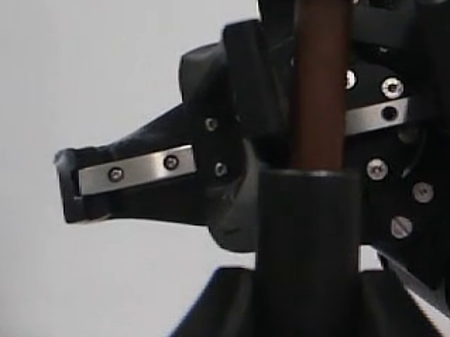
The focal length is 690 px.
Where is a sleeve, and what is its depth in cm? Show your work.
Location: (303, 277)
Edges: (256, 276), (357, 279)
Apparent span = sqrt((357 - 256)**2 + (279 - 276)**2) = 101 px
Actual span ~ 1.6 cm
Depth = focal length * actual span / apparent span = 690 * 1.6 / 101 = 10.9 cm
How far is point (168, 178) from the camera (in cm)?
19.8
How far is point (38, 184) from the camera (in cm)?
80.6
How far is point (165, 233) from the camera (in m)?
0.782
